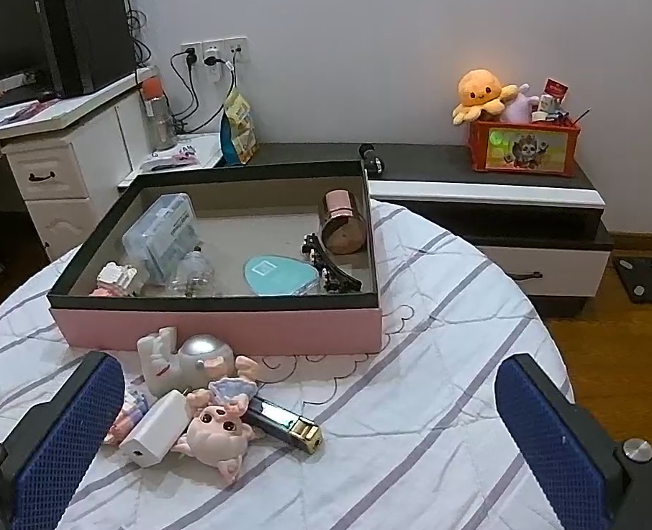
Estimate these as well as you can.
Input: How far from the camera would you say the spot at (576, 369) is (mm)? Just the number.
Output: 1122
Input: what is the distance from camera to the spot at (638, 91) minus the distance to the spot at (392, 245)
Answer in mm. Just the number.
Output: 717
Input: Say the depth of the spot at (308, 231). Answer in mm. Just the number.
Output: 483
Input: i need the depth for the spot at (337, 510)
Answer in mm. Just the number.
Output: 239
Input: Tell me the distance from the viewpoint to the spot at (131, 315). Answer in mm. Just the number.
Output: 330
